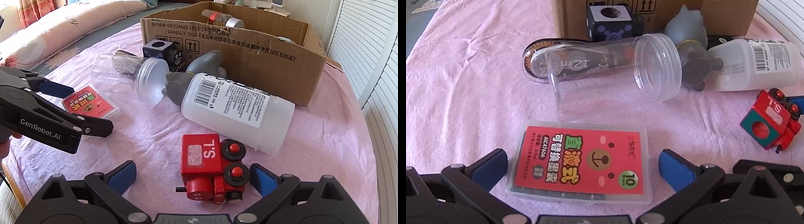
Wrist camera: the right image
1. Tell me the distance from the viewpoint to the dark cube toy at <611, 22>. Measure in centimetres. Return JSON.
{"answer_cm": 18.0}
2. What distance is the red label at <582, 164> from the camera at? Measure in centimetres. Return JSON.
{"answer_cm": 13.8}
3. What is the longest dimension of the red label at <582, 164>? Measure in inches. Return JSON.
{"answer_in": 3.1}
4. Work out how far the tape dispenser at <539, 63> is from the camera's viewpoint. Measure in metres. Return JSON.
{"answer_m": 0.182}
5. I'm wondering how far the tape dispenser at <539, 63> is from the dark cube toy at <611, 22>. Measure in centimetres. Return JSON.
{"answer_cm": 6.6}
